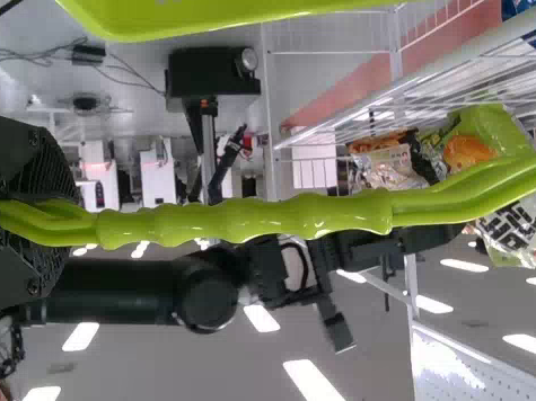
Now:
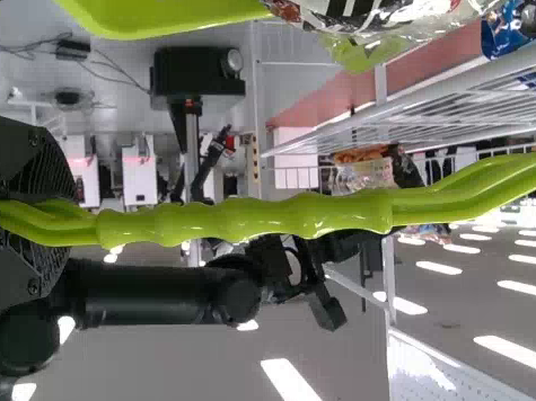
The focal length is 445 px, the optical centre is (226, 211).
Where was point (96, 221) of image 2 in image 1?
moved
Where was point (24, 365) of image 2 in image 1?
moved
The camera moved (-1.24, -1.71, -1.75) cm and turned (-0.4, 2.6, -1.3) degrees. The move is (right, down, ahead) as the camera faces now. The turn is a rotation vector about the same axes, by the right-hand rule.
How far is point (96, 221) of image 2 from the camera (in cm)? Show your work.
Same point in image 1: it moved, so can't triangulate
Estimated depth ≈ 13.9 cm
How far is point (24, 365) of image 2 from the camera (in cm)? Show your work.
Same point in image 1: it moved, so can't triangulate
Estimated depth ≈ 45.3 cm
